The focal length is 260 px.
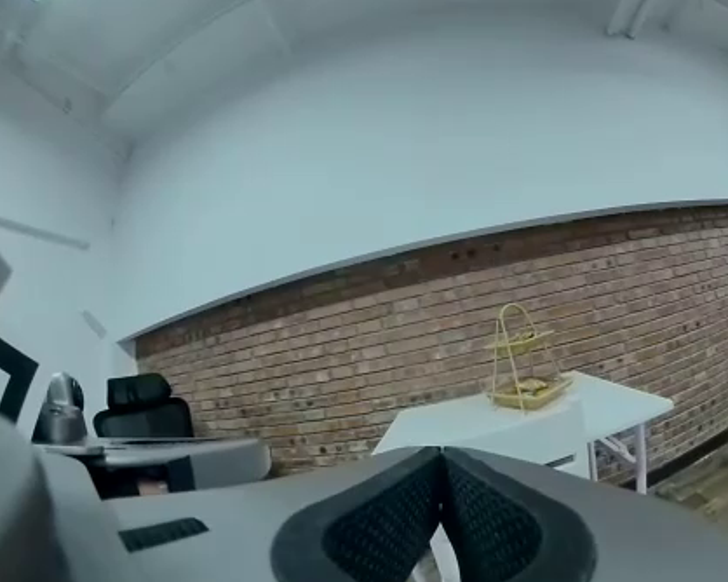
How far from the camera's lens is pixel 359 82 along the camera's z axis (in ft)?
4.197

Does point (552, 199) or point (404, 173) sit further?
point (404, 173)

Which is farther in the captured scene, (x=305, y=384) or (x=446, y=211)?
(x=305, y=384)

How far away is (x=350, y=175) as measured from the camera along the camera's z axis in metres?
1.184

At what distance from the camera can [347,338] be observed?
3.946 ft

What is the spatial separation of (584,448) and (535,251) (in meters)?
0.874

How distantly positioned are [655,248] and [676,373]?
0.639 m

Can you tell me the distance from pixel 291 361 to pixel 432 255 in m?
0.831

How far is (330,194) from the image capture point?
1202mm

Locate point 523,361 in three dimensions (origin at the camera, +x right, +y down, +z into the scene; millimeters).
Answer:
(650, 289, 929)

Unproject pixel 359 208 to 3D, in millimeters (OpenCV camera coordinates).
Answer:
(-26, -353, 1143)

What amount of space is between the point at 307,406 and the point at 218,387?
0.590 meters

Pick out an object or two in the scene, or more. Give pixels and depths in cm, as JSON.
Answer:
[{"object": "table", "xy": [509, 413], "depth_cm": 65.0}]

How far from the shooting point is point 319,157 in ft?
4.127

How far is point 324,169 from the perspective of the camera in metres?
1.235

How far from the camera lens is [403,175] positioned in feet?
3.618

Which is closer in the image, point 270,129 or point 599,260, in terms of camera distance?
point 599,260

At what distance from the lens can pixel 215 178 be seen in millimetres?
1483
